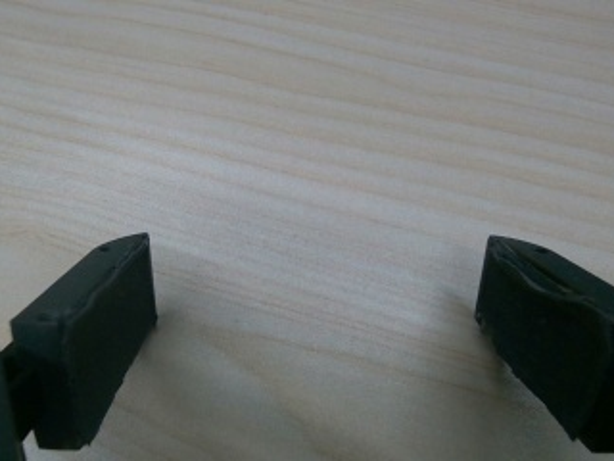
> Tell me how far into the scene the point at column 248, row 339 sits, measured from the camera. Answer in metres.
About 0.099 m.
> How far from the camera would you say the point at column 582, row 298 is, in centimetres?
Close to 6.3 cm.
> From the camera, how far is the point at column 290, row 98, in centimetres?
13.9 cm from the camera.
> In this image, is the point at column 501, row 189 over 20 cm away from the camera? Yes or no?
no
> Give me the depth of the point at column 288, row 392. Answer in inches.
It's roughly 3.7 in from the lens.
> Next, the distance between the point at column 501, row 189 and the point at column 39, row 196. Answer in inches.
Around 5.3 in, point to point.
